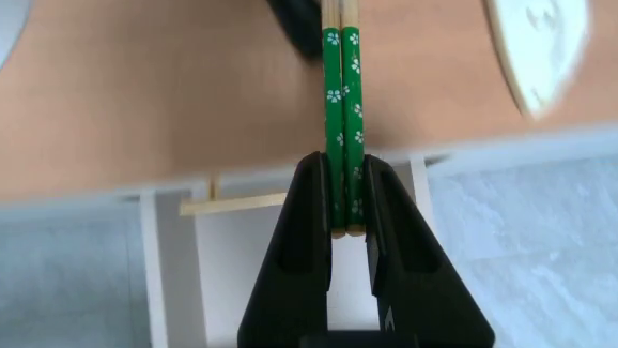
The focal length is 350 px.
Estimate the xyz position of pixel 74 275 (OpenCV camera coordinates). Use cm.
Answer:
(-62.3, 27.0, 94.2)

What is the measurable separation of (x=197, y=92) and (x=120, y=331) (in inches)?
37.91

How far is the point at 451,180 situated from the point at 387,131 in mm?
835

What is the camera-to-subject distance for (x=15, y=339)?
0.922 metres

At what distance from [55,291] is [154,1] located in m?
1.024

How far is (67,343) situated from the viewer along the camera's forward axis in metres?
0.921

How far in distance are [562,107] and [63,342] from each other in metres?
1.169

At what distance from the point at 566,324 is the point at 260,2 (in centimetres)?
111.2

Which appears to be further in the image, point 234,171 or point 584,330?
point 584,330

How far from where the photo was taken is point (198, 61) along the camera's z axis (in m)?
0.195

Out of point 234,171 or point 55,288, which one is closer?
point 234,171

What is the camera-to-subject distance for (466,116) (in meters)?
0.198

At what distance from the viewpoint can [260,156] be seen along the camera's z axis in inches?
7.51

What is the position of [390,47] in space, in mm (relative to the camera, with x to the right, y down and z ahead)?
(47, -72, 198)

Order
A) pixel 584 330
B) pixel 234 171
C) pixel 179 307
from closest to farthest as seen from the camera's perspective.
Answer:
pixel 234 171, pixel 179 307, pixel 584 330

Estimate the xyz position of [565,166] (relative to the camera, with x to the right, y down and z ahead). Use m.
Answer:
(0.717, -0.021, 0.954)

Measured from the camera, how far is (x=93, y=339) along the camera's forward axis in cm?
92.2

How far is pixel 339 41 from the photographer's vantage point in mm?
145

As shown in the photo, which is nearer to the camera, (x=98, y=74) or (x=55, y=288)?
(x=98, y=74)

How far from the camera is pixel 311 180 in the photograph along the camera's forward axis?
0.117 metres

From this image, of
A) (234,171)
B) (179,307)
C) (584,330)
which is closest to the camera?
(234,171)

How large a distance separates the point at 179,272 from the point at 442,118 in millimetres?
417

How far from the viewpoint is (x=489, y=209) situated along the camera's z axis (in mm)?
941
